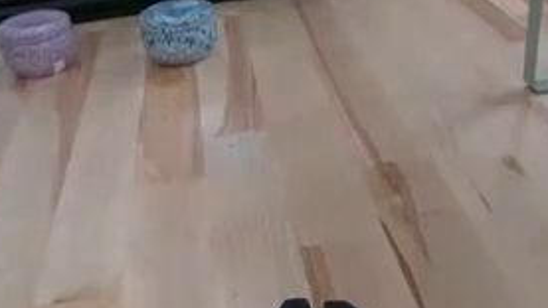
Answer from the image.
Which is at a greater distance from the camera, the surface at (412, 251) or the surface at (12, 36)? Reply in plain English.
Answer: the surface at (12, 36)
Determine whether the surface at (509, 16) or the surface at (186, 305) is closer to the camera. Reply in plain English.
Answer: The surface at (186, 305).
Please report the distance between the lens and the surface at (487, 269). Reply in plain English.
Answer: It's about 288 mm away.
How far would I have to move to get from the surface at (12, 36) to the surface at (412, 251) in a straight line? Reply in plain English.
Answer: roughly 383 mm
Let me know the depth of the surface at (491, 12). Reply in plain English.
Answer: It's roughly 560 mm from the lens.
